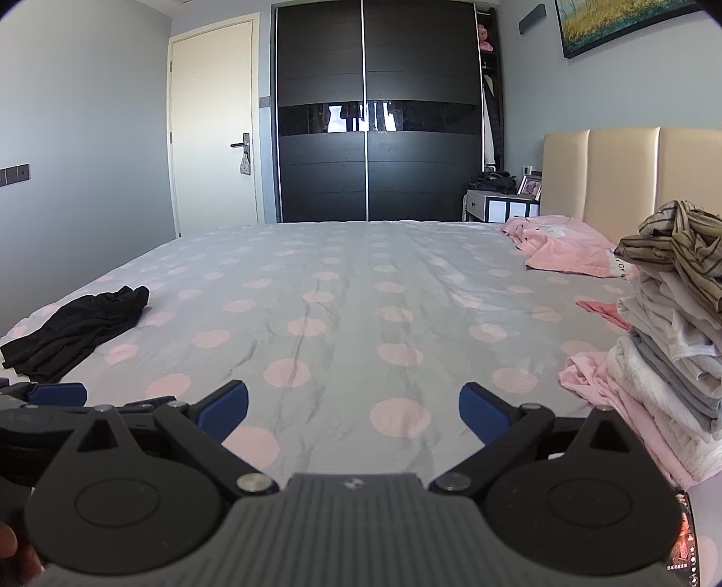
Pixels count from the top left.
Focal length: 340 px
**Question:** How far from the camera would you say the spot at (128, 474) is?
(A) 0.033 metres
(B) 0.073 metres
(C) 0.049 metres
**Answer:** C

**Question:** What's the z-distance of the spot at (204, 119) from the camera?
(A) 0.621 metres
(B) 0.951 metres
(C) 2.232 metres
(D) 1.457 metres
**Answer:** C

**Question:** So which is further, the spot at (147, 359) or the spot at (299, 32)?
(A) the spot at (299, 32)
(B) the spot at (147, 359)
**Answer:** A

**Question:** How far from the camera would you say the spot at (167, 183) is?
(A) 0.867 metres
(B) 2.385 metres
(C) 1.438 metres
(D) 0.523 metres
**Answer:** B

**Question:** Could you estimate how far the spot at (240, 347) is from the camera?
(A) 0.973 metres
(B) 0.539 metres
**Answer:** B

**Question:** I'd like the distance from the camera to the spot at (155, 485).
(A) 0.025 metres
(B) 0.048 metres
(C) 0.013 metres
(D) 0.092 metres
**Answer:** B

